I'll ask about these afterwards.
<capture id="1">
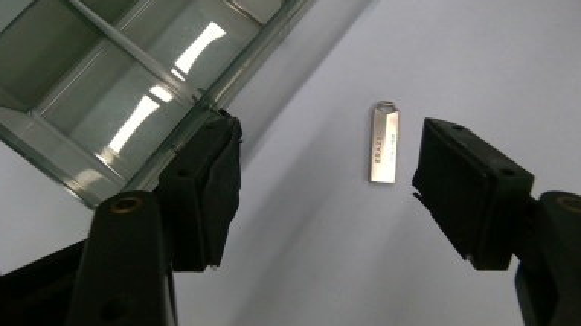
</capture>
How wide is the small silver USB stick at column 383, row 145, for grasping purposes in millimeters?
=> 13 millimeters
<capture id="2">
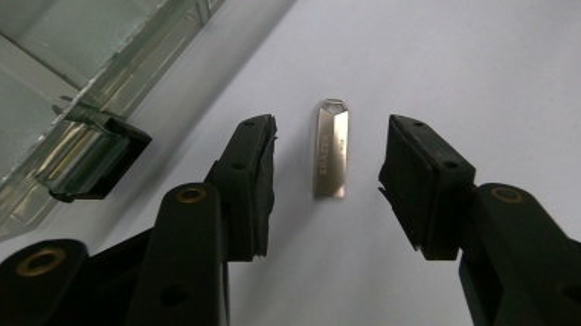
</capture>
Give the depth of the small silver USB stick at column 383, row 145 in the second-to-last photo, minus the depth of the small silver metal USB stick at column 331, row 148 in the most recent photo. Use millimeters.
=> 26 millimeters
